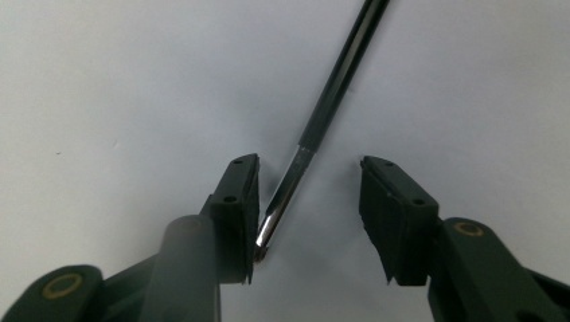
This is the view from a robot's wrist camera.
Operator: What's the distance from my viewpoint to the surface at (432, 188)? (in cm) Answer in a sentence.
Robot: The camera's distance to the surface at (432, 188) comes out to 10.8 centimeters.
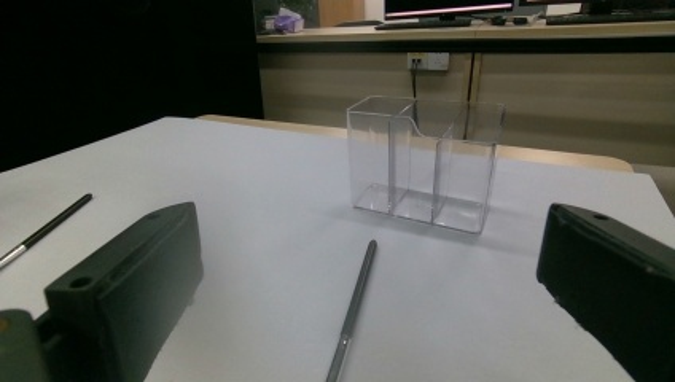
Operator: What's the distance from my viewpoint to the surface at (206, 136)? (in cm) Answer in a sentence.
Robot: The camera's distance to the surface at (206, 136) comes out to 59.2 centimeters.
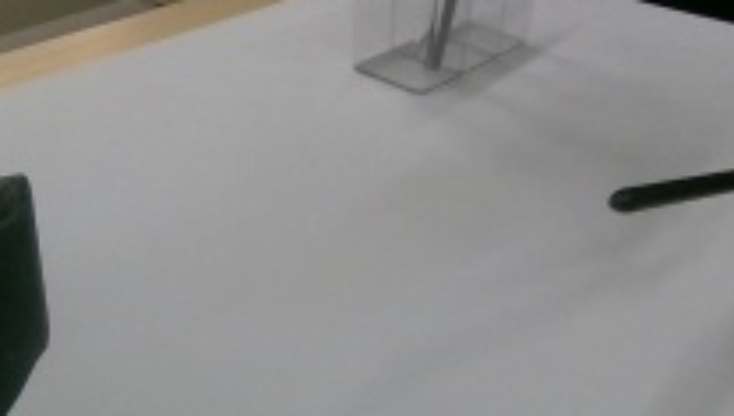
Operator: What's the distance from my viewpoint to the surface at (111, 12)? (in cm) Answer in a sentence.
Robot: The camera's distance to the surface at (111, 12) comes out to 175.1 centimeters.
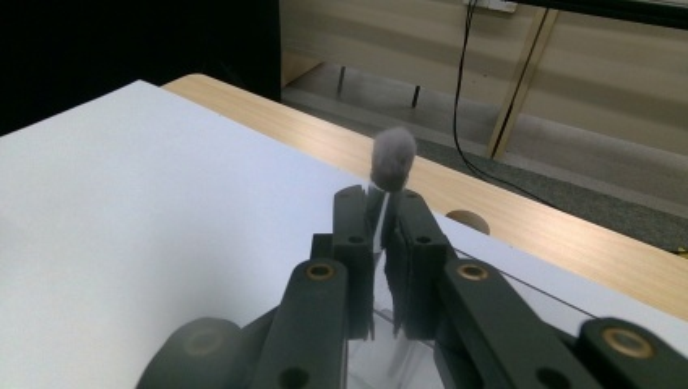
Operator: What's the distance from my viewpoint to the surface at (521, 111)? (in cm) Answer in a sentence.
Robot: The camera's distance to the surface at (521, 111) comes out to 136.3 centimeters.
